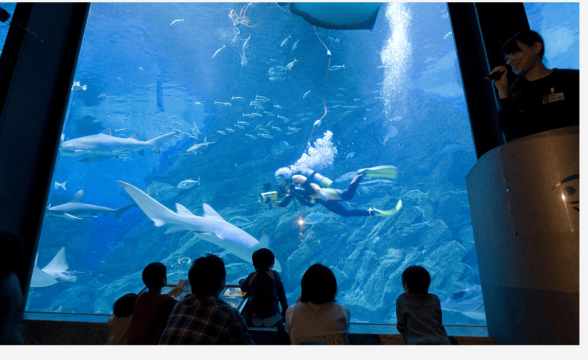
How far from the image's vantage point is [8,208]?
2.08 metres

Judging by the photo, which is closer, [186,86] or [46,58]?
[46,58]

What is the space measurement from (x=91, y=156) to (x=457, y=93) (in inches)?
665

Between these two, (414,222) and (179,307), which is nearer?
(179,307)

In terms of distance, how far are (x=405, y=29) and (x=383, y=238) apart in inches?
416

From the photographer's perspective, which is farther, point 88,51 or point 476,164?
point 88,51

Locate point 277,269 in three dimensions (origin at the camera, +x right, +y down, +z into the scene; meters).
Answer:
(-0.47, 2.49, 7.46)

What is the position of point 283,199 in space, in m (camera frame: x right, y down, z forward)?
(-0.35, 0.69, 9.42)

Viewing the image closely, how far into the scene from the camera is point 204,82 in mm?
16078

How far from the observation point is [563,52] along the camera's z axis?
2729 mm

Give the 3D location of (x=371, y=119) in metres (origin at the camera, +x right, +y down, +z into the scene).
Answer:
(4.31, -3.39, 14.90)

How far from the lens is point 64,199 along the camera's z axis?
1449 cm

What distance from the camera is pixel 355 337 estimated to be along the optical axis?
1476mm

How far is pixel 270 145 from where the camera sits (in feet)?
52.5

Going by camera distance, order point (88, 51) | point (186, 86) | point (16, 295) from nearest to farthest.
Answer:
point (16, 295) < point (88, 51) < point (186, 86)

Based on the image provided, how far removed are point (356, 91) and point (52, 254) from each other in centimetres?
1734

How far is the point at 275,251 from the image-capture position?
34.8 feet

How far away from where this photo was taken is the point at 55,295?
14305mm

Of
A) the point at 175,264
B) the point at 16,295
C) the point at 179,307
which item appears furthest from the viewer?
the point at 175,264

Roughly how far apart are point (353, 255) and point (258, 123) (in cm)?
1115

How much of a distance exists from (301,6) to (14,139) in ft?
13.1

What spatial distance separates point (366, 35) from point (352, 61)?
4.34 feet

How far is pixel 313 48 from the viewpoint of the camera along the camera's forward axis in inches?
506
